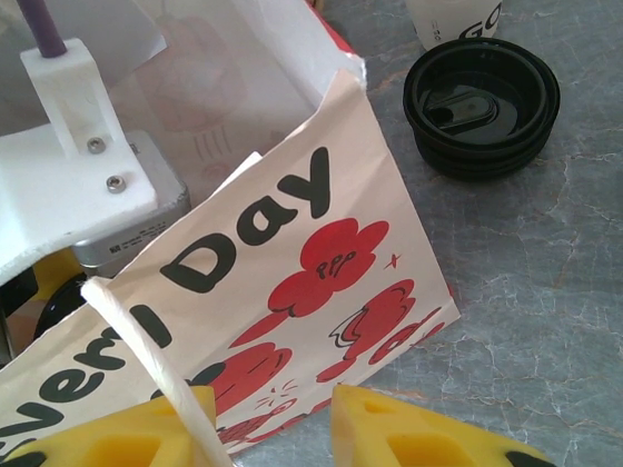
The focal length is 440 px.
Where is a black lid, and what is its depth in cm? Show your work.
Pixel: (481, 97)
Endpoints: (405, 108), (557, 108)
Apparent span = 557 - 405 = 152 px
Actual span: about 9.0 cm
Distance from the camera = focal length * actual span / apparent span = 440 * 9.0 / 152 = 26.1 cm
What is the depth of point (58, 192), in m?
0.14
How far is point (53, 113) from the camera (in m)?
0.13
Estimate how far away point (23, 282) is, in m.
0.15
